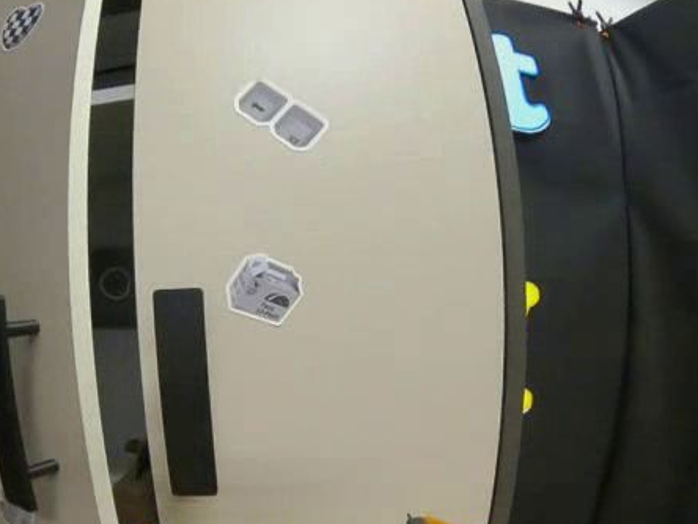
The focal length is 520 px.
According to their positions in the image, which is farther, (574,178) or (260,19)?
(574,178)

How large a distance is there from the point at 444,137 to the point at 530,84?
86.5cm

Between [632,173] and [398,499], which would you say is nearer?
[398,499]

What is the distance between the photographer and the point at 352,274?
33.4cm

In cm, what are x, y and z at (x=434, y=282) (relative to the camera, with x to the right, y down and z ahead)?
(5.9, 1.5, 34.2)

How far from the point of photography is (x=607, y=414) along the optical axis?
1.035 metres

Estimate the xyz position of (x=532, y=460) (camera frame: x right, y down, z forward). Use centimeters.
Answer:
(43.1, 48.9, 100.2)

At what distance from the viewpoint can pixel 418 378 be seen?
33.8cm

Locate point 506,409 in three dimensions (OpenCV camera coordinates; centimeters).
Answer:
(12.0, 12.0, 34.6)

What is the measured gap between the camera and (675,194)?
0.924 metres

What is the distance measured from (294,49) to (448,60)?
116mm

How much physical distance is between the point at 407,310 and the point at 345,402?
82mm

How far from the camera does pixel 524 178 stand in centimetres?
102.7

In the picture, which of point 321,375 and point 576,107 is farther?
point 576,107

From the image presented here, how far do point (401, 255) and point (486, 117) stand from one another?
0.454 feet

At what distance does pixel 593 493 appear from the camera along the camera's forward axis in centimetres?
102.5

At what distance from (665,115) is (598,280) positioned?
465 mm

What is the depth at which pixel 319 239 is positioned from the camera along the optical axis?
33.2cm

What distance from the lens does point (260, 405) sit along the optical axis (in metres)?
0.320

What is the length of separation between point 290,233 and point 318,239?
1.9cm

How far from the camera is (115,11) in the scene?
0.424 m
